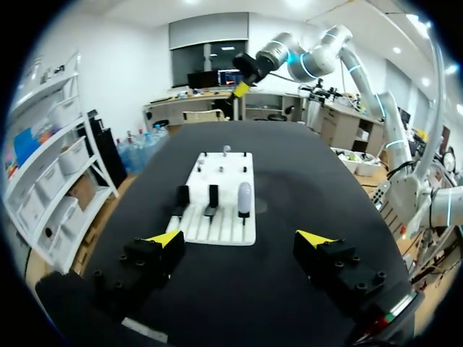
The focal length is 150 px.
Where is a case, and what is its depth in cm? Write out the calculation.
Location: (245, 197)
Edges: (243, 218), (245, 181)
Size in pixels = √((245 − 243)² + (218 − 181)²) = 37 px
Real size ≈ 6.0 cm
Depth = focal length × real size ÷ size in pixels = 150 × 6.0 ÷ 37 = 24.3 cm
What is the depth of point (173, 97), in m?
2.329
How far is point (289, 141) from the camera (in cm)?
55.8
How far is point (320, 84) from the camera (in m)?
1.703
